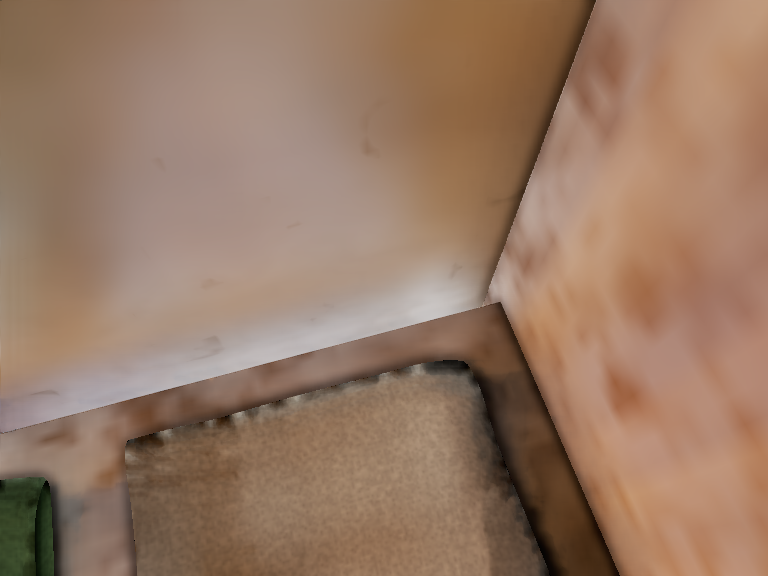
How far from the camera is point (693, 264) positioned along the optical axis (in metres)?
0.159

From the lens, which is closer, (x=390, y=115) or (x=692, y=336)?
(x=692, y=336)

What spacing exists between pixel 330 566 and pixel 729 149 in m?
0.219

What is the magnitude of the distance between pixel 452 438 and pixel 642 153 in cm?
15.7

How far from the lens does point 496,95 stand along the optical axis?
0.200 m

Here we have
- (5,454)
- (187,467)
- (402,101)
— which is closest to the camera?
(402,101)

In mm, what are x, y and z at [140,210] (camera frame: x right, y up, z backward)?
(-89, 28, -199)

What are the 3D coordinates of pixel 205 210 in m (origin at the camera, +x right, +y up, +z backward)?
(-0.068, 0.030, -0.209)

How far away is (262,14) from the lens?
14.8 centimetres

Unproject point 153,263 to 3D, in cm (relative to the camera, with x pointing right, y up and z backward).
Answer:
(-9.6, 1.0, -22.8)

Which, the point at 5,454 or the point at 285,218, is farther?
the point at 5,454

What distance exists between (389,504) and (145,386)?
0.557 ft

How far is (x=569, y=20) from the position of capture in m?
0.180

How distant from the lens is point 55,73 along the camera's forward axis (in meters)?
0.146

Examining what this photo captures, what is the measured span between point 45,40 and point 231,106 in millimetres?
50

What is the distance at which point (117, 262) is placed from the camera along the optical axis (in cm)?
22.1

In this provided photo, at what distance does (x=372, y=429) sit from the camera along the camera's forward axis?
26.9 cm

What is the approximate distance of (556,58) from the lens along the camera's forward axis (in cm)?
19.3

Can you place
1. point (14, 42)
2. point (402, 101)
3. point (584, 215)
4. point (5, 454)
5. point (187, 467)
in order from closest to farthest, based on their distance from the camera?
point (14, 42) → point (402, 101) → point (584, 215) → point (187, 467) → point (5, 454)

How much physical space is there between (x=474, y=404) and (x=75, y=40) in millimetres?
220

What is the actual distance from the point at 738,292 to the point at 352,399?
0.180 meters

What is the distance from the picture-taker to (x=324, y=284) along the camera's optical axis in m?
0.284
